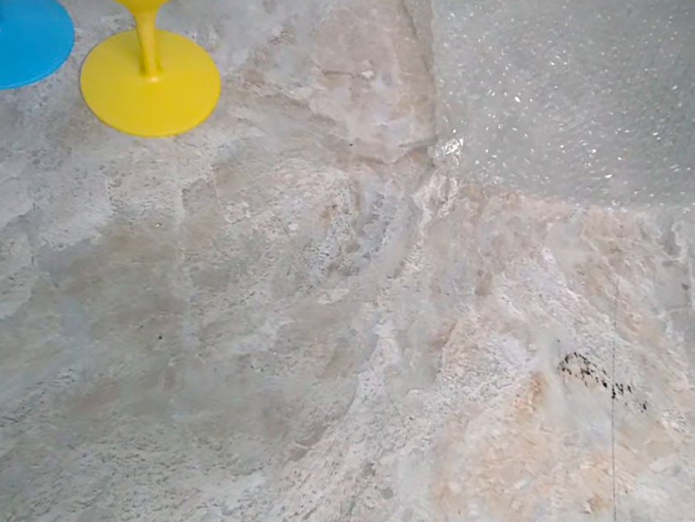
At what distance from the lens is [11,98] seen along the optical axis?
35.1 cm

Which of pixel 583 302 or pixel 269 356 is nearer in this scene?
pixel 269 356

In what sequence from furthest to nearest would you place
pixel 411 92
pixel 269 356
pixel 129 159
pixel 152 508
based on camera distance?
pixel 411 92 > pixel 129 159 > pixel 269 356 > pixel 152 508

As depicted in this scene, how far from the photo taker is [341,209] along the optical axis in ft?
1.16

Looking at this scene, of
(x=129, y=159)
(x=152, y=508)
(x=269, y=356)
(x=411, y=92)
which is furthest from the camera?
(x=411, y=92)

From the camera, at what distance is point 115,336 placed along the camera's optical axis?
0.31m

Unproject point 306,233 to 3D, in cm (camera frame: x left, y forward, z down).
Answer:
(2.1, 34.3, -1.5)

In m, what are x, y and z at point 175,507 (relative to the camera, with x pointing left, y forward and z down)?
(0.072, 0.284, 0.099)

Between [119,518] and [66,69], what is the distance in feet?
0.75

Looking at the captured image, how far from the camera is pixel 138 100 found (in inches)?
14.13

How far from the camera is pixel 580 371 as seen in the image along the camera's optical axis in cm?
33.2

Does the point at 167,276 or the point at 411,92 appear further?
the point at 411,92

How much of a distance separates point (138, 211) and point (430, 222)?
0.525 feet

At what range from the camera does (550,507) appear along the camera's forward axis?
30.1cm

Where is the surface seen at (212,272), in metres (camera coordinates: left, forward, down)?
(0.068, 0.328, 0.004)

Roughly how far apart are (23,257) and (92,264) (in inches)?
1.20

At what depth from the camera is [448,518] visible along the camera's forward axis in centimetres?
29.4

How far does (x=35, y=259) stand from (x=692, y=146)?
1.408 feet

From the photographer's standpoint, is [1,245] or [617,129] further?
[617,129]

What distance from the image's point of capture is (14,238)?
1.053 ft

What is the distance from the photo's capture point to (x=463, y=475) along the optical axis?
0.30 metres

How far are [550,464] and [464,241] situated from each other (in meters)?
0.12

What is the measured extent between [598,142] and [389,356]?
21.5 centimetres
